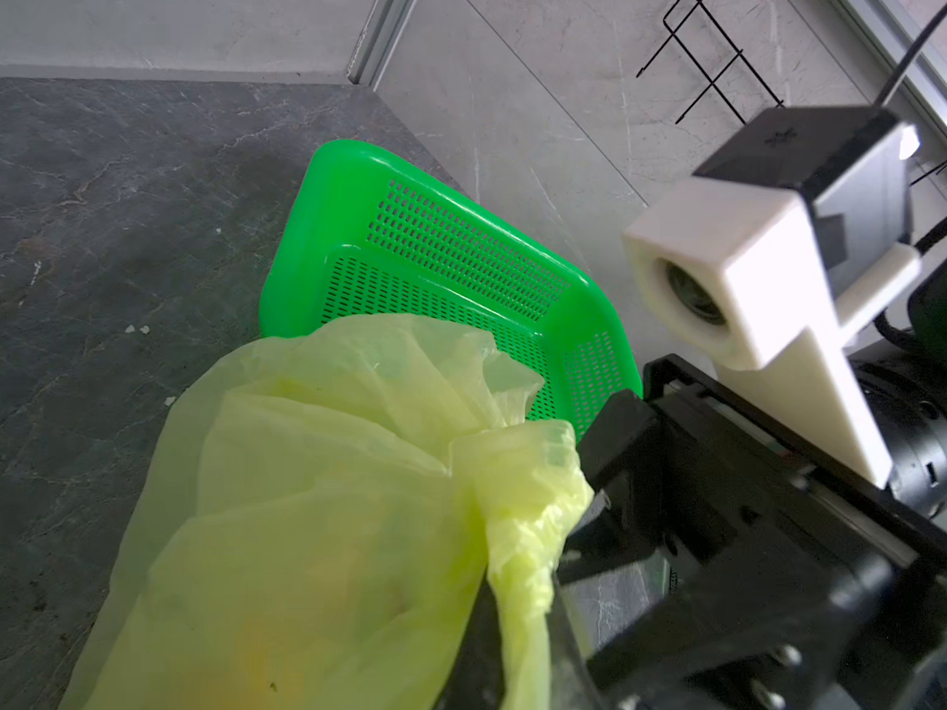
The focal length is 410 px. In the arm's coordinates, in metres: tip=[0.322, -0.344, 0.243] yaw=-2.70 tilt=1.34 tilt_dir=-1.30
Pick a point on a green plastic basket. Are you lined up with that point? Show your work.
Green plastic basket: pixel (390, 243)
Where the gripper would land if lowered vertically: (271, 705)
Error right in the picture ~ -0.034 m, after correcting for the viewing angle (in raw pixels, the point is right of the landing spot)
Error up in the picture ~ 0.350 m
Picture right, in the arm's axes = (cos(yaw), sin(yaw)) = (cos(-2.70), sin(-2.70)) = (-0.904, -0.427)
Picture up, in the arm's axes = (-sin(yaw), cos(yaw)) = (0.427, -0.904)
Move = error right * picture right + error up * picture up = -0.034 * (-0.904, -0.427) + 0.350 * (0.427, -0.904) = (0.180, -0.302) m
New position = tip + move = (0.322, -0.344) + (0.180, -0.302) = (0.502, -0.646) m
Distance to move = sqrt(0.180**2 + (-0.302)**2) = 0.352 m
Lined up (within 0.02 m)? 0.352 >= 0.02, so no
